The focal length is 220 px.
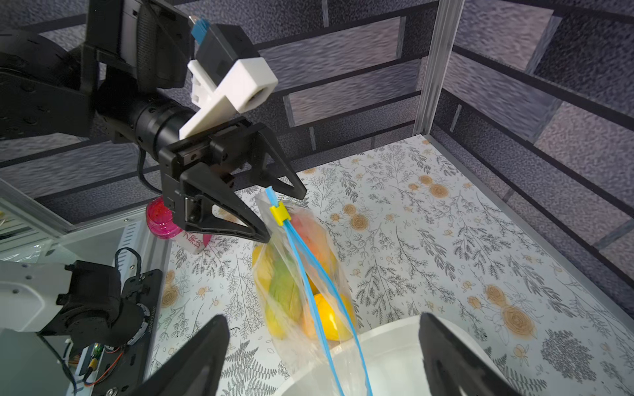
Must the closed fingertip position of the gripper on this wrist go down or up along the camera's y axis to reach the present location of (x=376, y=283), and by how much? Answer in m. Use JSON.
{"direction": "down", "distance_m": 0.090}

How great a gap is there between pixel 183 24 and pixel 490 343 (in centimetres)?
51.6

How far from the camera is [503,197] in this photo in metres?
0.504

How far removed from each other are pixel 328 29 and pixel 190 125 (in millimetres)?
403

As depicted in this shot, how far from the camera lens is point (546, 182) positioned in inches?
16.27

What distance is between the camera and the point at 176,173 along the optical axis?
177mm

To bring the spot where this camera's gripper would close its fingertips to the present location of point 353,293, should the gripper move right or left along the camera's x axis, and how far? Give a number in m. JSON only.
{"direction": "right", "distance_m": 0.059}

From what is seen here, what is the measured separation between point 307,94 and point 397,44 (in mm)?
233

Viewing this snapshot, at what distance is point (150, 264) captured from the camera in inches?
18.68

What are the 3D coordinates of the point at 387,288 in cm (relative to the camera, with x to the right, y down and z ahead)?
(12.0, 14.7, 39.3)

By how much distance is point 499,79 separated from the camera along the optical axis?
44.2 centimetres

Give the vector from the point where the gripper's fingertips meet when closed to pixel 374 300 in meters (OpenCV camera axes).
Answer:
(0.093, 0.111, 0.287)

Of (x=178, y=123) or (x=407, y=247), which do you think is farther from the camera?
(x=407, y=247)

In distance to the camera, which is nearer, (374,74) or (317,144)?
(374,74)

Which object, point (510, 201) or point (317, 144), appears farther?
point (317, 144)

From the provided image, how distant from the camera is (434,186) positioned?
0.526 m

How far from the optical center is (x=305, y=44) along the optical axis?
0.459m

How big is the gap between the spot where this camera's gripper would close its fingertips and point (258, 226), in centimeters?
11.8

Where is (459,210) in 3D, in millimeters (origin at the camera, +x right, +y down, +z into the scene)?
(301, 21, 478)

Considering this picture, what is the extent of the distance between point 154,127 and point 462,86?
2.030ft

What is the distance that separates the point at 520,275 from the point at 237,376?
0.491 meters

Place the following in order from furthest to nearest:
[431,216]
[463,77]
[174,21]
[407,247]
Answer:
1. [463,77]
2. [431,216]
3. [407,247]
4. [174,21]

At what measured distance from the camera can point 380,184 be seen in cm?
55.1

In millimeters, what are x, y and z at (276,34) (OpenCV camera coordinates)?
(-86, -301, 433)

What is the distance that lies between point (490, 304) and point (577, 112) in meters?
0.313

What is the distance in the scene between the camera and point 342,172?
593 mm

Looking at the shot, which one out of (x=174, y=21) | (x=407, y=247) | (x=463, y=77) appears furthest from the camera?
(x=463, y=77)
